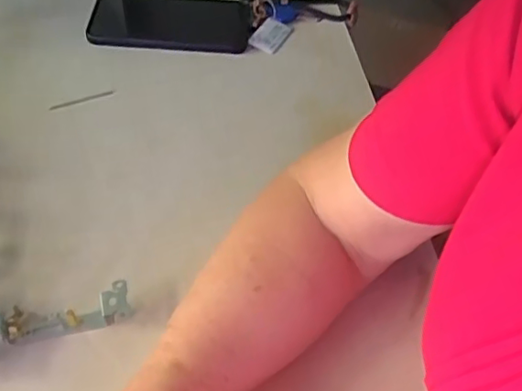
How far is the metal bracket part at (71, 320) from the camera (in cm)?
41.6
